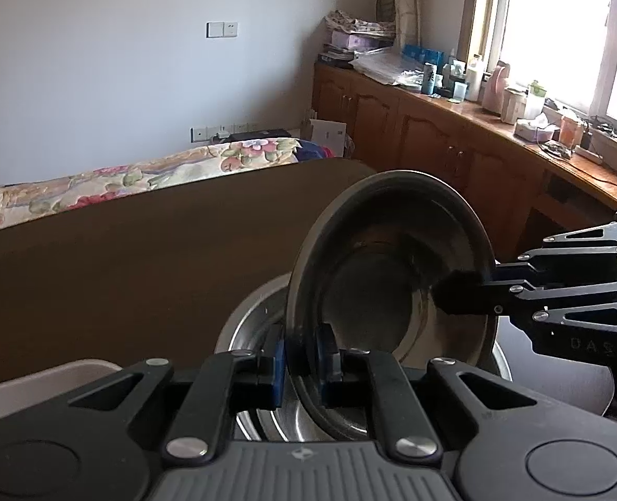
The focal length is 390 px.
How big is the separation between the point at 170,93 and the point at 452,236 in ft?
6.29

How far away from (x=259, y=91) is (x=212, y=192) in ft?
5.71

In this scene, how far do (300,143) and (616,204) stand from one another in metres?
1.11

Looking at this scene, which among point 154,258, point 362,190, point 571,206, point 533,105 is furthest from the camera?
point 533,105

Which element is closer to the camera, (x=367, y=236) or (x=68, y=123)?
(x=367, y=236)

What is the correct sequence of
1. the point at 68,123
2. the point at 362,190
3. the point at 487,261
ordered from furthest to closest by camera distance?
the point at 68,123, the point at 487,261, the point at 362,190

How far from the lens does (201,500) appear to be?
4.8 cm

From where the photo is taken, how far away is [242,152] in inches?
52.00

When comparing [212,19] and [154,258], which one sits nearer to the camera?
[154,258]

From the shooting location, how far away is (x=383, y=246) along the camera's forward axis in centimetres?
19.0

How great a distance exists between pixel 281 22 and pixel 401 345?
6.678 ft

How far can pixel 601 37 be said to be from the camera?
3.458ft

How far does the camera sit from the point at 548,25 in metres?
1.26

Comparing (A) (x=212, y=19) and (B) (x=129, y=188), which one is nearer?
(B) (x=129, y=188)

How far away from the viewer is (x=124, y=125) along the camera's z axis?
1.73m

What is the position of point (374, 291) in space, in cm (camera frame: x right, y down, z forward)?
(3.2, 2.0, 18.9)

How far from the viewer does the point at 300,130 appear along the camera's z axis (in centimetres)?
212.4

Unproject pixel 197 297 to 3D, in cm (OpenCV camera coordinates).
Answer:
(-8.8, 3.8, 29.8)

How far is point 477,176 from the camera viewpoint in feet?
4.29

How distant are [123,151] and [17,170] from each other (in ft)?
1.96

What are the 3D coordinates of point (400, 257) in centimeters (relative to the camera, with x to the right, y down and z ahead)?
(4.7, 0.3, 19.4)

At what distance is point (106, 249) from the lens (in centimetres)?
33.3

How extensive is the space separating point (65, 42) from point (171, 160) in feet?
3.03
